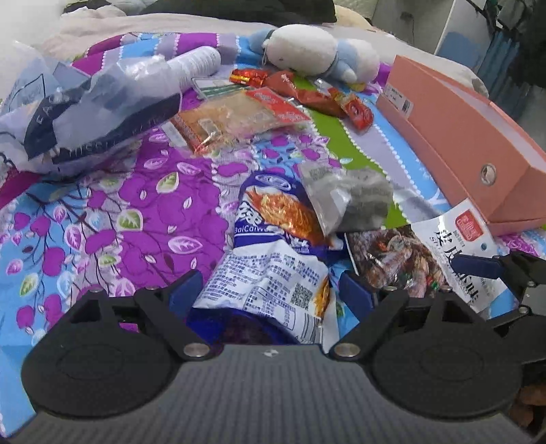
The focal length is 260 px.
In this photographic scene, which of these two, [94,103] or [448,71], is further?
[448,71]

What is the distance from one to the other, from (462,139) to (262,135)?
0.25m

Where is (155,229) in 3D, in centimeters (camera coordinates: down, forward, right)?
(1.1, 16.9, -8.4)

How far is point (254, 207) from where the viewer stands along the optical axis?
7.12 inches

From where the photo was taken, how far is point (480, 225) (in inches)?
8.33

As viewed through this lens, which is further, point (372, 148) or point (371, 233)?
point (372, 148)

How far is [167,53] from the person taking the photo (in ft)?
1.19

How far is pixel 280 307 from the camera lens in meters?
0.12

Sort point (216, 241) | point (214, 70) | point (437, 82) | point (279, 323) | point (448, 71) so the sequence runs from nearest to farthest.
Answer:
point (279, 323) < point (216, 241) < point (437, 82) < point (214, 70) < point (448, 71)

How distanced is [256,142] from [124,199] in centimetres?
15.0

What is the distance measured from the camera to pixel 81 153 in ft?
0.52

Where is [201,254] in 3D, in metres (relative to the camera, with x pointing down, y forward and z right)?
(0.027, 0.166, -0.048)

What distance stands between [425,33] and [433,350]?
2.38 m

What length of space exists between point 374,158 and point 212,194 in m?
0.20

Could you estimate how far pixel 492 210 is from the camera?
0.664 ft

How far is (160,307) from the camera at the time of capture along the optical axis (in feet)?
0.26

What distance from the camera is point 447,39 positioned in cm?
125.7

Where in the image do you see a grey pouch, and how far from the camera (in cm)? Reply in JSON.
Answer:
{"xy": [344, 201], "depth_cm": 17.1}

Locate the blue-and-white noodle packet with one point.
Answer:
[273, 253]
